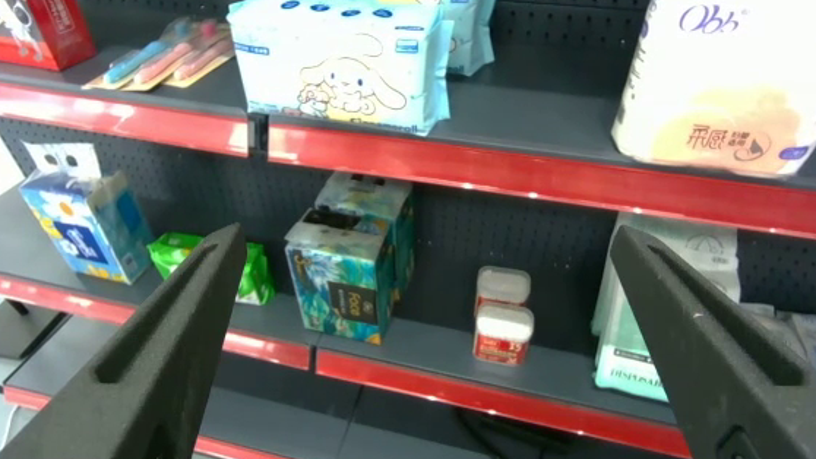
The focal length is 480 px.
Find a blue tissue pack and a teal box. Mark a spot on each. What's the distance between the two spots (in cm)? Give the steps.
Blue tissue pack: at (342, 60), depth ≈ 43.7 cm
Teal box: at (340, 250), depth ≈ 65.6 cm
Offset across the image ≈ 17.2 cm
Depth offset = 65.6 − 43.7 = 21.9 cm
Total distance = √(offset across the image² + depth offset²) = √(17.2² + 21.9²) = 27.8 cm
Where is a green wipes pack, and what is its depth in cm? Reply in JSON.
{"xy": [170, 250], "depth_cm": 77.4}
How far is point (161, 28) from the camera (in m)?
0.691
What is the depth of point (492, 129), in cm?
47.9
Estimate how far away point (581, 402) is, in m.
0.697
